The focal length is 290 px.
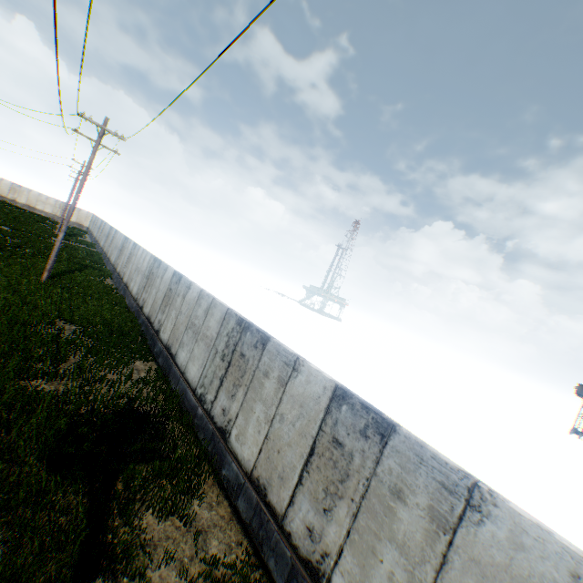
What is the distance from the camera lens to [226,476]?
7.03 metres

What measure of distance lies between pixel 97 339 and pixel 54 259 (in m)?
8.03

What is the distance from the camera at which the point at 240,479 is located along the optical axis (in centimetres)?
664

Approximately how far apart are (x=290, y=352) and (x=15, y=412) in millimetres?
6006

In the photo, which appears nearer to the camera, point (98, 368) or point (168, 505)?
point (168, 505)

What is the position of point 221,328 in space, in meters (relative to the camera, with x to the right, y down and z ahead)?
(-2.21, 1.17, 9.24)

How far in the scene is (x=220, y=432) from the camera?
7.75m

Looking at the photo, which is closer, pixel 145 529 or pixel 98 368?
pixel 145 529

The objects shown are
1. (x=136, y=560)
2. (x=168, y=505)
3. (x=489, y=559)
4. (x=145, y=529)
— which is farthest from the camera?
(x=168, y=505)

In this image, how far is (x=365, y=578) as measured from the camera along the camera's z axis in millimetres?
4254

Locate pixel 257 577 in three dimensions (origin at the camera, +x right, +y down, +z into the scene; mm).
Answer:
(-631, 5277, 5387)

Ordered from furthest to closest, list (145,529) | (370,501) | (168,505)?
(168,505) → (145,529) → (370,501)

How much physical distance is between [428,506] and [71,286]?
1983 cm

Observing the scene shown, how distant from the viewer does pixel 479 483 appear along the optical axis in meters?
3.68

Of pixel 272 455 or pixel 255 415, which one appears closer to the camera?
pixel 272 455

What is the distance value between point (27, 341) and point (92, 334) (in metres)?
2.31

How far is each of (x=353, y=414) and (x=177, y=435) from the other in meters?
5.03

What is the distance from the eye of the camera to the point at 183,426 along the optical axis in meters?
8.69

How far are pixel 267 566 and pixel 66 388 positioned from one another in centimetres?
716

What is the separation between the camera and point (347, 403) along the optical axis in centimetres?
528

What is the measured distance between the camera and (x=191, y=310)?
11273mm

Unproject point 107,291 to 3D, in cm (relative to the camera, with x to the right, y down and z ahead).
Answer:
(-1221, 3, 1939)

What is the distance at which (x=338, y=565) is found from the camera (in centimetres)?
459
